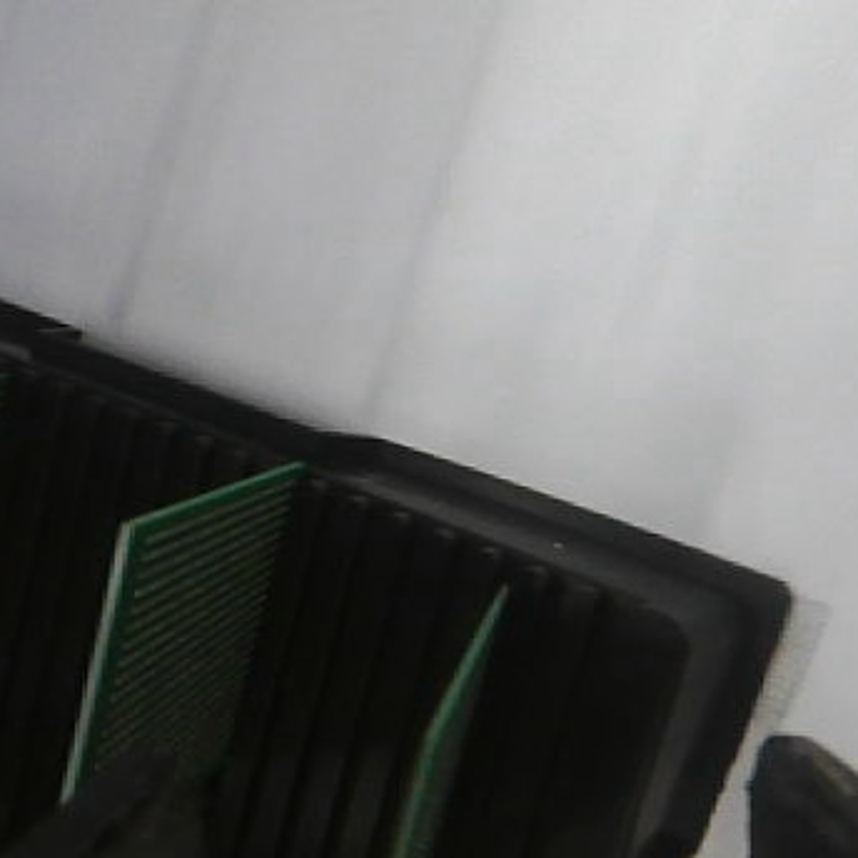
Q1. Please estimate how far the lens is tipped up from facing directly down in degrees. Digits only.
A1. 27

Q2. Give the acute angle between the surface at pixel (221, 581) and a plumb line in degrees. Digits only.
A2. 18

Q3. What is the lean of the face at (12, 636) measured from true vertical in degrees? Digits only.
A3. 85

